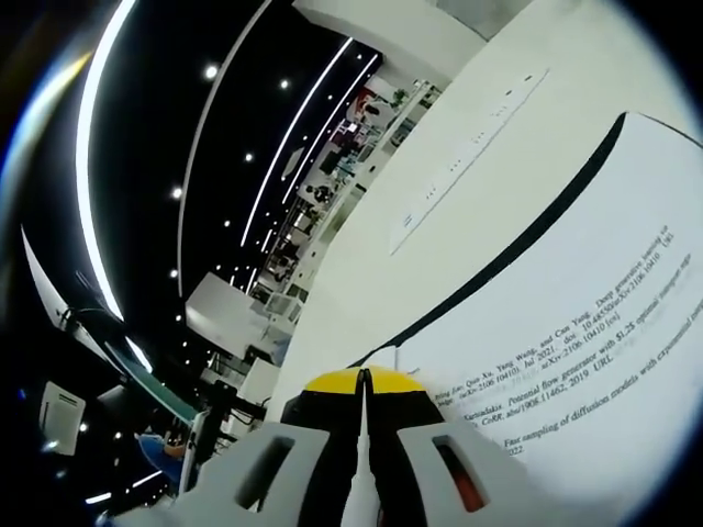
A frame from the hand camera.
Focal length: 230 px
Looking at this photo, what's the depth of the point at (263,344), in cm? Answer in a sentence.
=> Relative to the camera, the point at (263,344) sits at a depth of 390.5 cm.
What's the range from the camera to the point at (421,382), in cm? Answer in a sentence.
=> Along the camera's viewing axis, the point at (421,382) is 10.2 cm out.
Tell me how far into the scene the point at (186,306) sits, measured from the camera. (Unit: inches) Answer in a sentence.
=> The point at (186,306) has a depth from the camera of 144.0 in.
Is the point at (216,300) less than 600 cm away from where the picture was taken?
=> yes
